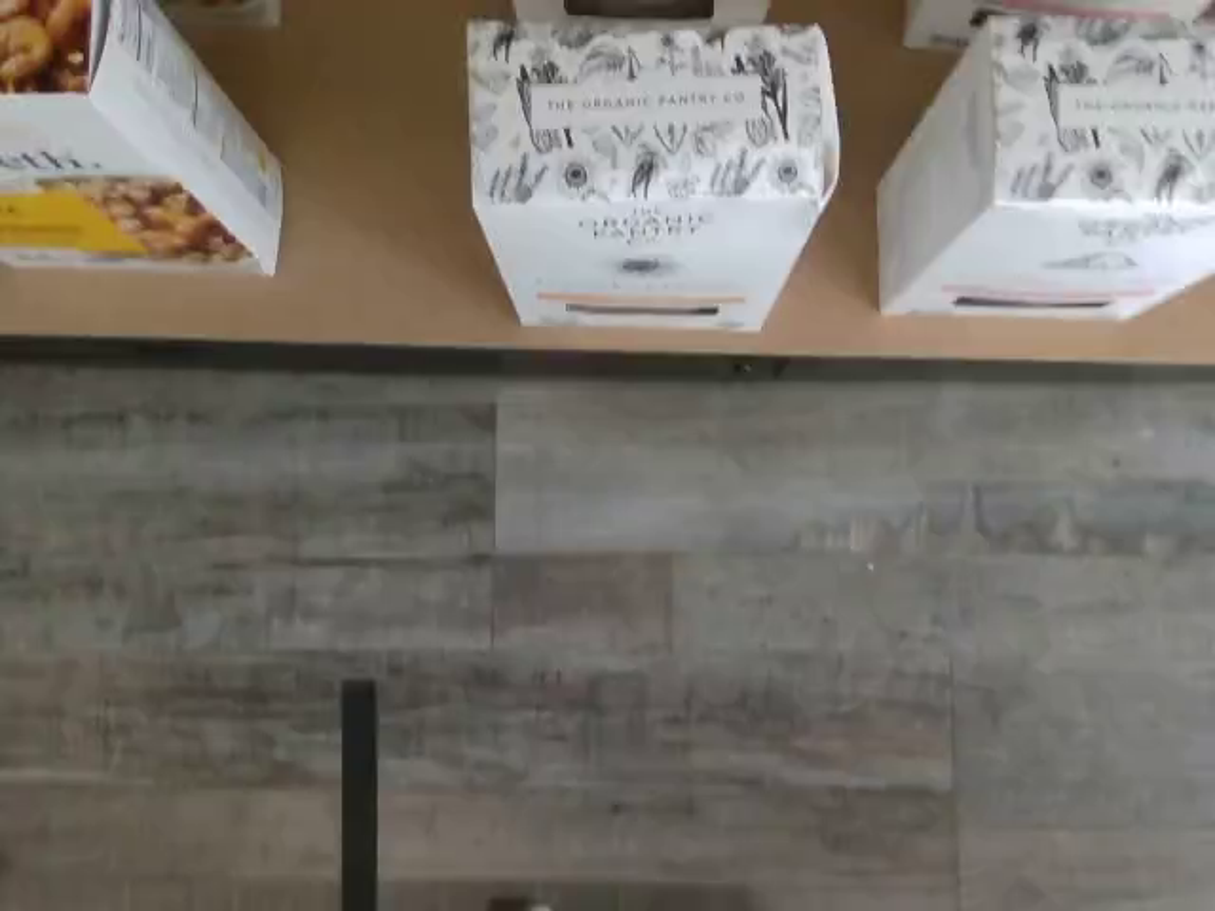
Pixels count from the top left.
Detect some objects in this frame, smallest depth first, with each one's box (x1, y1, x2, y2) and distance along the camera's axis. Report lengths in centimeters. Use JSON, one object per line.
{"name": "white patterned box", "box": [467, 21, 839, 330], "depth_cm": 38.5}
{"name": "white patterned box", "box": [879, 17, 1215, 319], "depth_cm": 38.8}
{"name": "white yellow food box", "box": [0, 0, 283, 273], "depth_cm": 40.9}

